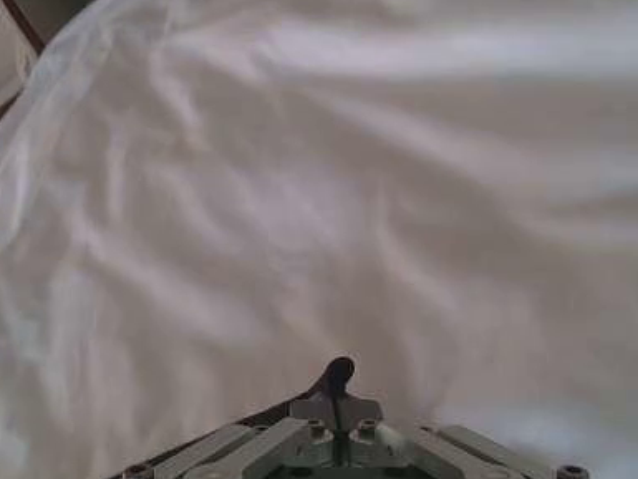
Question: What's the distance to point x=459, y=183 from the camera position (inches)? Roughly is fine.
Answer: 12 in

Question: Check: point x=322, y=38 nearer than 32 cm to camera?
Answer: Nope

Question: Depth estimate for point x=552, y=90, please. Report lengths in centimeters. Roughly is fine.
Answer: 31 cm

